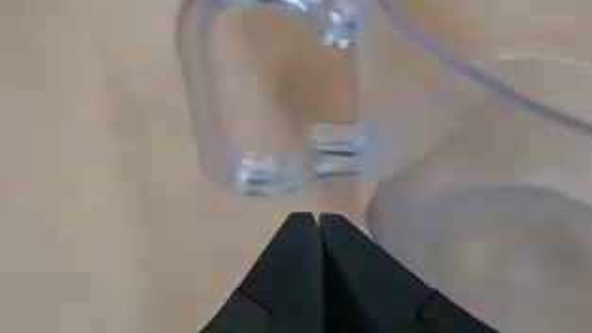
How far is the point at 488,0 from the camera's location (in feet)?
0.656

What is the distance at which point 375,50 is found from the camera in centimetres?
18.3

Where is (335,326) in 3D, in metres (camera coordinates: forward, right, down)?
(0.086, 0.005, 0.022)

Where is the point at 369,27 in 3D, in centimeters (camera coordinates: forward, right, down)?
(19.1, 2.3, -4.3)

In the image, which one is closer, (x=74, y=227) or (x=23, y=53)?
(x=74, y=227)

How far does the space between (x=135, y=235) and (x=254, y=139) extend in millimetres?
40

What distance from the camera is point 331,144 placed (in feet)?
0.512

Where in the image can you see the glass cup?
(575, 110)

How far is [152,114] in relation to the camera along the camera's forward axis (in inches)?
6.71

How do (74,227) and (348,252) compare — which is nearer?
(348,252)

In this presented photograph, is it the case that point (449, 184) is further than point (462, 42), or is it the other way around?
point (462, 42)

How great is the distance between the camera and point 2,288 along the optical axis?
13.5 centimetres

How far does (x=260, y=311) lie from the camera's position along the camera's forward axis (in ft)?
0.232

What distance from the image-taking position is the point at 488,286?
131 mm

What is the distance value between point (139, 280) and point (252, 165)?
0.040 m

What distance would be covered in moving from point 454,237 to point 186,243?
6.1 cm

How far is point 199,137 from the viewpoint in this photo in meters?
0.159

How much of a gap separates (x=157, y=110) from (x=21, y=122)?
0.128 ft
